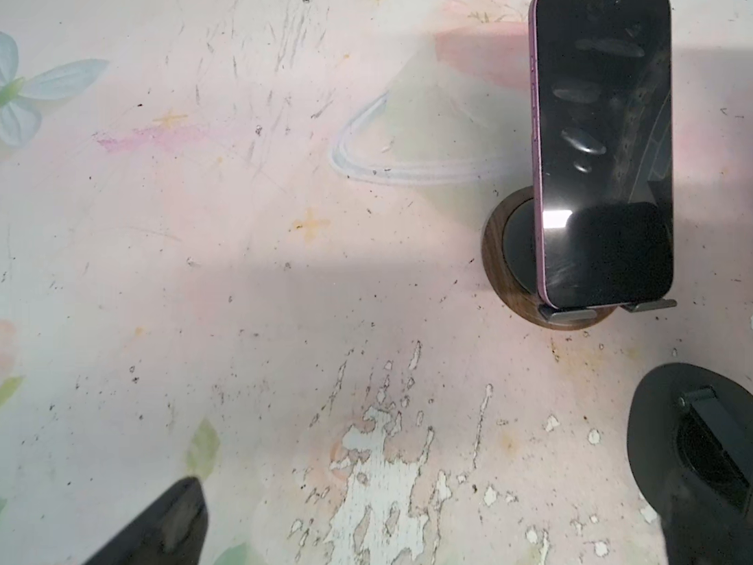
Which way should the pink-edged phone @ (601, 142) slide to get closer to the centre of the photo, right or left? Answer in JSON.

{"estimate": "left"}

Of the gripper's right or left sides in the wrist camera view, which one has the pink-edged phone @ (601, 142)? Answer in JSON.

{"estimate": "right"}

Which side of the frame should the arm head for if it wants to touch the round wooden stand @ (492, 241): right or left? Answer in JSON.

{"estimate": "right"}

